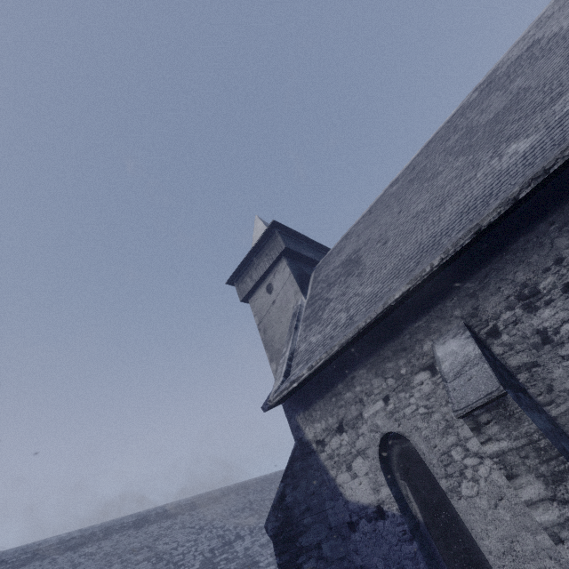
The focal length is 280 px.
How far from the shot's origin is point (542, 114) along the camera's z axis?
540cm

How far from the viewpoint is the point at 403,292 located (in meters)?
5.20

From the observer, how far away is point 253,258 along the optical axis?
47.5ft

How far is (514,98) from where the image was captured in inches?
270

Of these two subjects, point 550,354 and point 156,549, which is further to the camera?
point 156,549

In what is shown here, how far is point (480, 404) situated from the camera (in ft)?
11.4

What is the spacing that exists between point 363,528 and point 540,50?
11.8m

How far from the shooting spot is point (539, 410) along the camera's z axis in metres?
3.75

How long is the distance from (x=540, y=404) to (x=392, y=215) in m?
6.33

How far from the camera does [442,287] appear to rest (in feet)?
17.3

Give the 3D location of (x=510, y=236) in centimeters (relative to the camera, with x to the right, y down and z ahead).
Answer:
(372, -80, 467)

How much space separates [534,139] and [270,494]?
27.5 metres

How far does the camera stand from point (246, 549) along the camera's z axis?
17266 millimetres

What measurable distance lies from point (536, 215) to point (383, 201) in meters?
6.67

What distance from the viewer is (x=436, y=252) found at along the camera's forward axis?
535 centimetres

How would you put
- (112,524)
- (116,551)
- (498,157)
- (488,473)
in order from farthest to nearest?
(112,524), (116,551), (498,157), (488,473)

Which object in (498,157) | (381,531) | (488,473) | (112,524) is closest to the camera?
(488,473)

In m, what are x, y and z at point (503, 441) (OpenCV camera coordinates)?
(2.55, 1.82, 3.31)

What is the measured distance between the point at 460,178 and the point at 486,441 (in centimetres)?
569

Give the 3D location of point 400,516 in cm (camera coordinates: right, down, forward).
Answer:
(203, 407, 498)

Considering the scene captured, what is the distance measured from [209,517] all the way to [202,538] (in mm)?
1981

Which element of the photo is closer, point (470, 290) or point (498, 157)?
point (470, 290)

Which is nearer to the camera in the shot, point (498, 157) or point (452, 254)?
point (452, 254)
